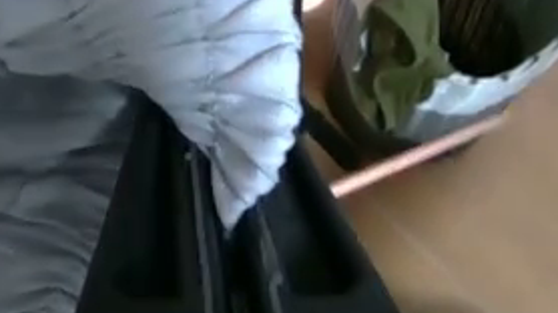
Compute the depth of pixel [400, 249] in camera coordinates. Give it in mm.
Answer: 1239
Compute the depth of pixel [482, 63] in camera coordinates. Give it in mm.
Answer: 1341
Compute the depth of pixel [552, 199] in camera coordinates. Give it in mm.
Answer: 1314
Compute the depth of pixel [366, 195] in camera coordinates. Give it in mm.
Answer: 1268
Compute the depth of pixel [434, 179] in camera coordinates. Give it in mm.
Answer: 1306
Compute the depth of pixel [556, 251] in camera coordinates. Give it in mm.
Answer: 1271
